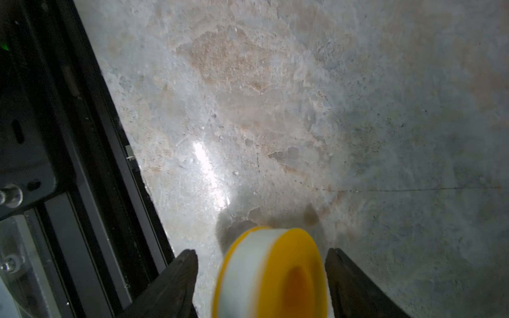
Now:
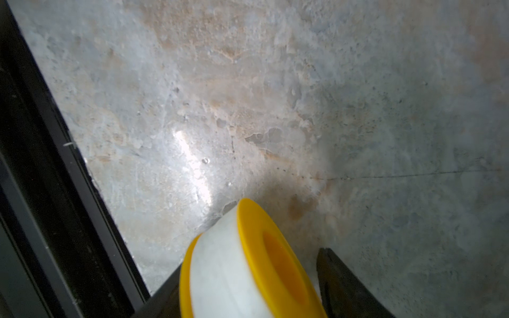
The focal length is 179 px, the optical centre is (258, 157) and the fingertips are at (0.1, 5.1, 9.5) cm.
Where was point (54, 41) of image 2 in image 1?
[124, 79]
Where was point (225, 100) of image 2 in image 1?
[252, 123]
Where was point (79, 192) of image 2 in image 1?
[131, 197]
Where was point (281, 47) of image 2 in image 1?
[299, 82]
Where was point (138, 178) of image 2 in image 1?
[181, 186]
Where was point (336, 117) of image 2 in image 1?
[346, 139]
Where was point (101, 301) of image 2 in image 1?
[143, 287]
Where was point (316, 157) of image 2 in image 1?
[328, 172]
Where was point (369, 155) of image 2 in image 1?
[375, 171]
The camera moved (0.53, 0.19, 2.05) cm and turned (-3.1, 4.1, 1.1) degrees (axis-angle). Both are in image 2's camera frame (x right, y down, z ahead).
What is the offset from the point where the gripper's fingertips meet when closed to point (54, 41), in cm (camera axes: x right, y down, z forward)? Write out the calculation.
In image 1: (124, 79)
Lens distortion: small
With the camera's turn undone = (124, 79) rotated by (3.1, -4.1, -1.1) degrees = (97, 65)
Shift in x = 97 - 54 = 43 px
Pixels from centre = 97 - 258 = -161 px
Depth = (focal length · move right - pixels from centre · move ahead) / shift = (179 · 0.53 - (-161) · 2.05) / 43 = (94.87 - (-330.05)) / 43 = 424.92 / 43 = 9.9 cm
Right of the camera ≈ -11.3 cm
Down from the camera ≈ -6.0 cm
Offset = (right, down, depth) - fingertips = (-11.3, -6.0, 9.9) - (0.1, 5.1, 9.5) = (-11.4, -11.1, 0.4) cm
Between the fingers? no
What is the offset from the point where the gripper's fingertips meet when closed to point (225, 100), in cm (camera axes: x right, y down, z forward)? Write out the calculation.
In image 1: (252, 123)
Lens distortion: small, but non-square pixels can throw off triangulation
Depth ≈ 9.6 cm
Right of the camera ≈ -1.8 cm
Down from the camera ≈ -2.9 cm
Offset = (right, down, depth) - fingertips = (-1.8, -2.9, 9.6) - (0.1, 5.1, 9.5) = (-1.9, -8.0, 0.1) cm
Between the fingers? no
